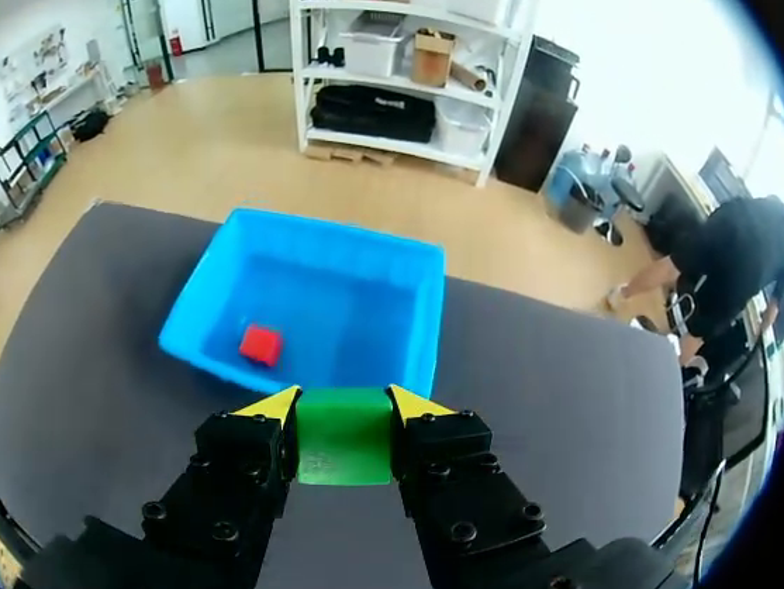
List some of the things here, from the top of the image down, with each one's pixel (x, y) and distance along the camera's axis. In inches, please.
clear plastic storage box: [373, 44]; 41.5 in
cardboard box: [432, 50]; 38.9 in
trash bin: [156, 81]; 102.6 in
white metal shelf: [453, 89]; 45.6 in
black bag: [355, 109]; 58.1 in
black cabinet: [541, 119]; 48.6 in
clear plastic storage box: [463, 128]; 53.3 in
white metal shelf: [431, 151]; 60.2 in
trash bin: [573, 166]; 53.7 in
trash bin: [583, 205]; 52.0 in
blue plastic bin: [351, 306]; 12.7 in
red cube: [259, 344]; 10.3 in

